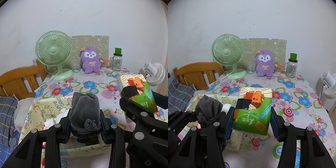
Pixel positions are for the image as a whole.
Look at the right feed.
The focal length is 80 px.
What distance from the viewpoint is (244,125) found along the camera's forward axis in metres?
0.09

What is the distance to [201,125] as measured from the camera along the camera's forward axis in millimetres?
106

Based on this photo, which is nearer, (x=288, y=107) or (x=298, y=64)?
(x=288, y=107)

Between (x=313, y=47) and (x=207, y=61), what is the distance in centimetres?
105.0

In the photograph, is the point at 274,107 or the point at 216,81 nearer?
the point at 274,107

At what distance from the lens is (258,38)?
1.877 feet

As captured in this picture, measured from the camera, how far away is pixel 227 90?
46.0 cm

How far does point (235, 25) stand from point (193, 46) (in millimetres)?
506

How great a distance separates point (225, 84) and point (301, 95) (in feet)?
1.58

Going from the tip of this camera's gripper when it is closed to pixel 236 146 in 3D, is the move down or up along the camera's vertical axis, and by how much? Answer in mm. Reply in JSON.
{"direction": "down", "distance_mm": 108}

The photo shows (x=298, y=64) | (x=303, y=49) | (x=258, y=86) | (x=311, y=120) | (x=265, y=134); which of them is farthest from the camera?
(x=298, y=64)

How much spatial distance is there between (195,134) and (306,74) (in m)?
0.87

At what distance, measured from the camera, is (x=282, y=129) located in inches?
2.66

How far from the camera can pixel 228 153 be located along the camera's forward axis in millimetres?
164

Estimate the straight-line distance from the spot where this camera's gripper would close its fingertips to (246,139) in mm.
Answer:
160

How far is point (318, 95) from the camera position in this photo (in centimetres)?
75.0

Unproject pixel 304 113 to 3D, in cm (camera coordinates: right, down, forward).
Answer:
(23.1, 12.6, 27.7)

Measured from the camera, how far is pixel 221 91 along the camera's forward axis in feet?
1.47

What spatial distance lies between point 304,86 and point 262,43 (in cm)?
46.2

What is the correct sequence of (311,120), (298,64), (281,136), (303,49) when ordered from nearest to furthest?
(281,136) → (311,120) → (303,49) → (298,64)

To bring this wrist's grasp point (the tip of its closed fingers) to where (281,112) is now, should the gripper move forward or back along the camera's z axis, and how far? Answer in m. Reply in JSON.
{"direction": "forward", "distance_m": 0.172}

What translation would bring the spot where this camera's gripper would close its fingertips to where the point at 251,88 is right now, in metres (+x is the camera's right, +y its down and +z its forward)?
(-0.001, -0.036, 0.001)

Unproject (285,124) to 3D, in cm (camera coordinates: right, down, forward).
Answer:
(3.6, 4.3, 7.1)

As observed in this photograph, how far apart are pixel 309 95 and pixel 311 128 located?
16.37 inches

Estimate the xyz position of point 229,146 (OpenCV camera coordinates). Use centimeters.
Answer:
(-5.6, 15.1, 14.3)

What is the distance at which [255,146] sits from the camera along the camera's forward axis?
0.19 metres

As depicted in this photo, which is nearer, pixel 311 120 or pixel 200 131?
pixel 200 131
